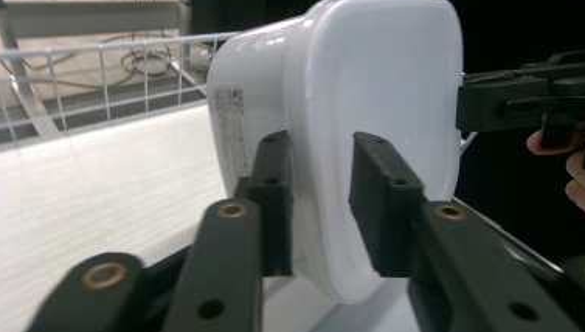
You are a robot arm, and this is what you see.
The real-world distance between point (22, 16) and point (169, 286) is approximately 1.75 m.
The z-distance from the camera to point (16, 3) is 1.32 m.
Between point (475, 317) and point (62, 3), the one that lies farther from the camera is point (62, 3).
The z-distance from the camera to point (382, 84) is 0.16 m.
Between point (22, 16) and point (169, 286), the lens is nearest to point (169, 286).
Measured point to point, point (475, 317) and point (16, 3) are 1.79 m apart.
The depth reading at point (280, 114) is 0.15 m.
